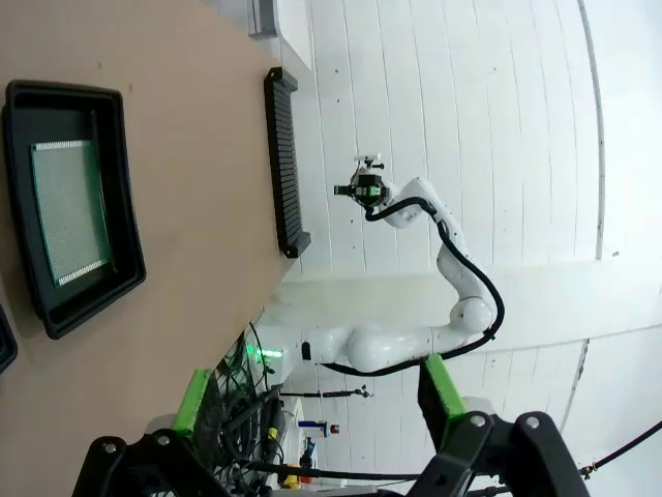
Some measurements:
How much farther point (494, 156) is than point (93, 23) from the camera: 1.66 metres.
From where the picture was taken, point (559, 201) is about 1.92 metres away.
In this photo, of point (158, 194) and point (502, 237), the one closer to the camera is point (158, 194).
In camera coordinates, point (151, 201) has a depth of 0.40 metres.
As far as I can tell, point (547, 18) is 1.67 metres from the camera.
The distance from point (494, 156) to point (93, 23) is 2.05 metres.
